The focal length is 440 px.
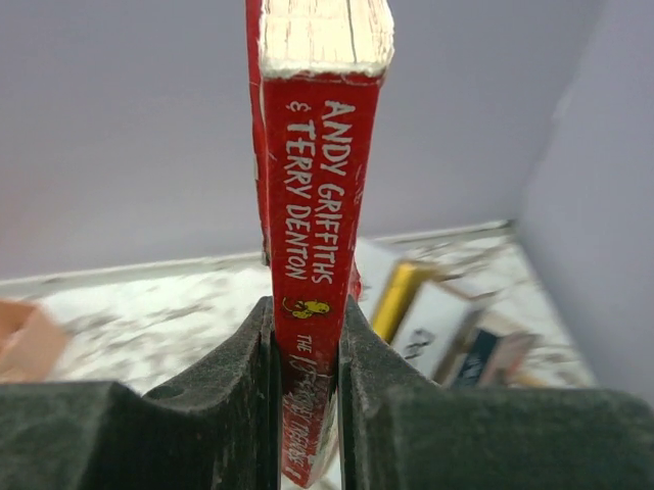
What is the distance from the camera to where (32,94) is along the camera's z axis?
529 mm

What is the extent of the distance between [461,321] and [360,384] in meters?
0.30

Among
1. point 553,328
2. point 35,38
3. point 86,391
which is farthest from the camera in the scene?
point 553,328

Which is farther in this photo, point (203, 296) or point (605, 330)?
point (203, 296)

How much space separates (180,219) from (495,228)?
21.72 inches

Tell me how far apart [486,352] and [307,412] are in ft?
0.93

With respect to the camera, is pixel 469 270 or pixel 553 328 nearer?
pixel 553 328

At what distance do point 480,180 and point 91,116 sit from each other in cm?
59.2

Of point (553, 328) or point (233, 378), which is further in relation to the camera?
point (553, 328)

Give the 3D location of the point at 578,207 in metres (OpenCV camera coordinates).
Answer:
(0.366, -0.054, 0.641)

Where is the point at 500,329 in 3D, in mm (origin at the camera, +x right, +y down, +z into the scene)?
(150, 73, 384)

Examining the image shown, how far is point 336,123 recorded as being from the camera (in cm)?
6.4

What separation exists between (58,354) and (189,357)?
0.19 m

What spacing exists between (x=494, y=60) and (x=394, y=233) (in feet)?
1.08

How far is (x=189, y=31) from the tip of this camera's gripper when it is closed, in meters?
0.47

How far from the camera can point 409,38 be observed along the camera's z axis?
55.1 centimetres

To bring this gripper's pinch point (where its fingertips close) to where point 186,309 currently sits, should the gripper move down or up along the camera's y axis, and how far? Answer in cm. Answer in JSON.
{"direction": "down", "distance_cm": 8.2}

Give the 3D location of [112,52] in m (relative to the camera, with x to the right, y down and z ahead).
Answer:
(-0.247, -0.222, 0.509)

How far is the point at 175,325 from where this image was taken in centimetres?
67.6

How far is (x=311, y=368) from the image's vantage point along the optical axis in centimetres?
11.3

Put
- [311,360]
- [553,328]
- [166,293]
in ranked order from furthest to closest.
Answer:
[166,293] → [553,328] → [311,360]

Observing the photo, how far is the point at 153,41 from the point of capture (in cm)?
50.7

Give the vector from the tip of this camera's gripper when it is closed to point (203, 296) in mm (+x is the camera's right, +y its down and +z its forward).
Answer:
(-193, 63, 564)

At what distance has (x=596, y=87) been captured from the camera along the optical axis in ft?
1.90

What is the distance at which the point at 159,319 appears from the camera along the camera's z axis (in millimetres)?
684

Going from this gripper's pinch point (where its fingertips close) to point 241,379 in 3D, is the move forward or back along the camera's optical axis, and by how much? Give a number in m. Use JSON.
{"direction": "back", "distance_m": 0.070}

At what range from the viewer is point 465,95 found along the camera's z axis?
62.2 cm
